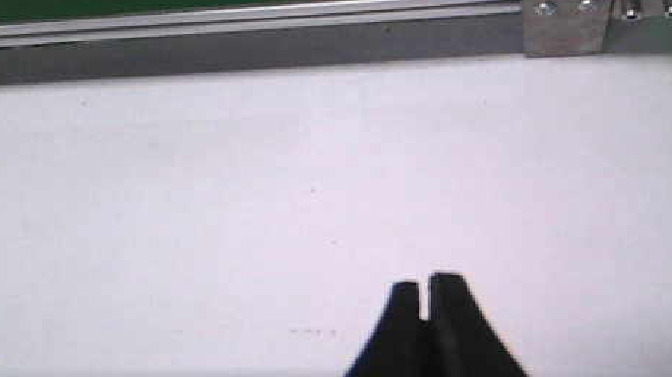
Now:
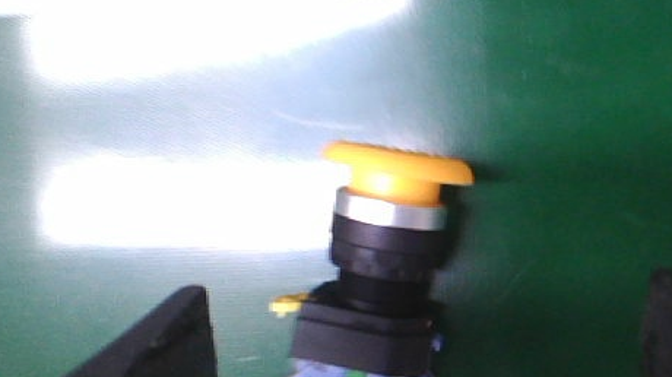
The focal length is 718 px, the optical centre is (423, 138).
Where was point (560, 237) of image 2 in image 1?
out of view
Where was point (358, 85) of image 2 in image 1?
out of view
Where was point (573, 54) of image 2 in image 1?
out of view
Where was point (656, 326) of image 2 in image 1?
on the gripper
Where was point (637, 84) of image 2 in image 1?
out of view
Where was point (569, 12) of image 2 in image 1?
out of view
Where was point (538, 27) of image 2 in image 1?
out of view
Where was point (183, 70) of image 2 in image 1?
out of view
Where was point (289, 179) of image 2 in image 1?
out of view
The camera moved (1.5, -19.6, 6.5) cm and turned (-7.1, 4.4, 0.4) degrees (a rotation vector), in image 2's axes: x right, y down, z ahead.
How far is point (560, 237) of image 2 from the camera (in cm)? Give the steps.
In image 1: out of view, so can't triangulate
Estimated depth ≈ 19.5 cm
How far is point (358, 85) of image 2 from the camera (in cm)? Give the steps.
In image 1: out of view, so can't triangulate
Estimated depth ≈ 20.1 cm
